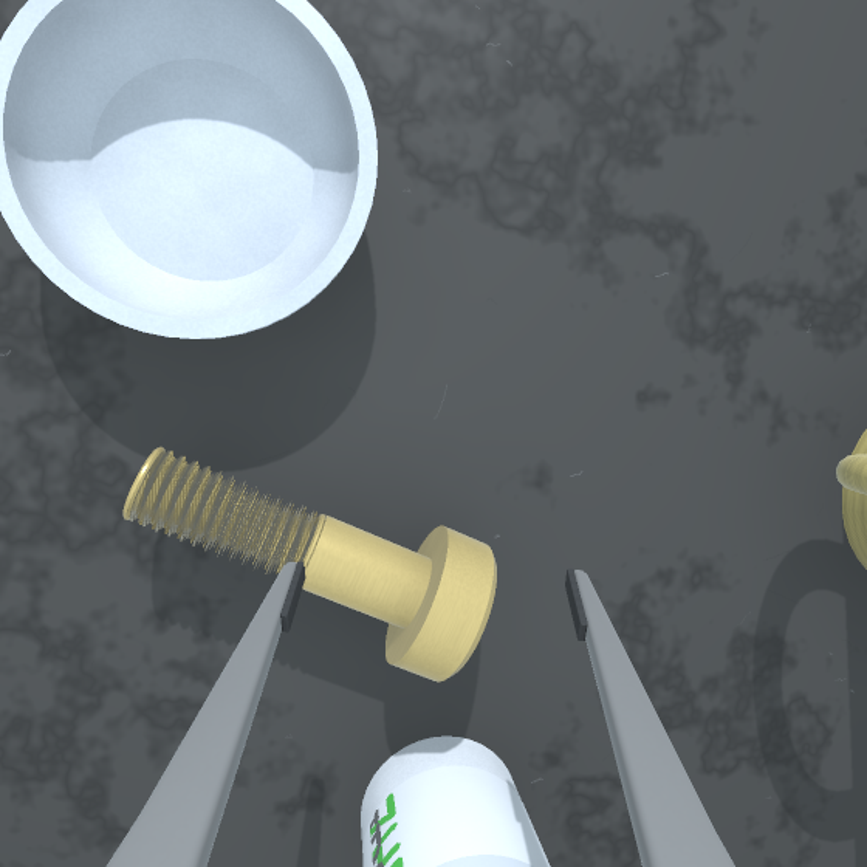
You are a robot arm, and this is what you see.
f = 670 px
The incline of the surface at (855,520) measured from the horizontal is 90 degrees.
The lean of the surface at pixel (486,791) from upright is 0 degrees.
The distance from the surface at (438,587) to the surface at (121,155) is 13 cm.
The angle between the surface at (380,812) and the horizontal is 89 degrees.
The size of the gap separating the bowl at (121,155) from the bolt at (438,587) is 3 cm.
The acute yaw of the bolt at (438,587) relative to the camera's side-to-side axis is 25 degrees.
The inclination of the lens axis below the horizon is 79 degrees.
